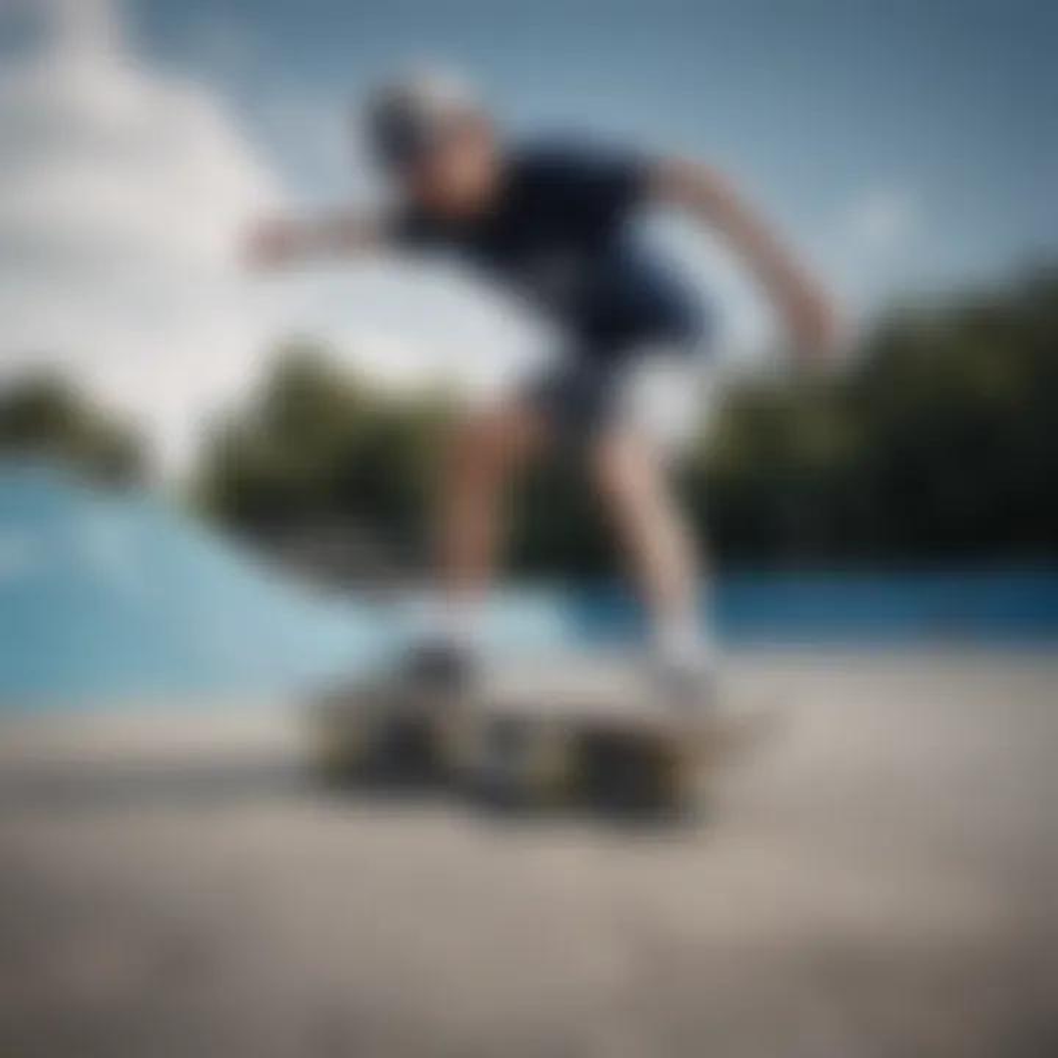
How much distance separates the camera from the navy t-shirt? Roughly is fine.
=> Roughly 3.0 m from the viewpoint.
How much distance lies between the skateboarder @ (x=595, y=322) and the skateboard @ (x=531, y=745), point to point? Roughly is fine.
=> Around 0.8 m, point to point.
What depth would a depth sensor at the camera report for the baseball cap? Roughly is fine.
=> I'd estimate 3.0 m.
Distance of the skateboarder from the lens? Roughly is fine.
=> That's 3.0 m.
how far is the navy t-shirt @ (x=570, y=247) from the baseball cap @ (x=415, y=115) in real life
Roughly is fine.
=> Just about 0.4 m.
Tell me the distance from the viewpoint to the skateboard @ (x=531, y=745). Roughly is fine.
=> Approximately 3.0 m.
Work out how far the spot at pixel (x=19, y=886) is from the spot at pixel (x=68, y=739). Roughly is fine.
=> That's roughly 0.3 m.
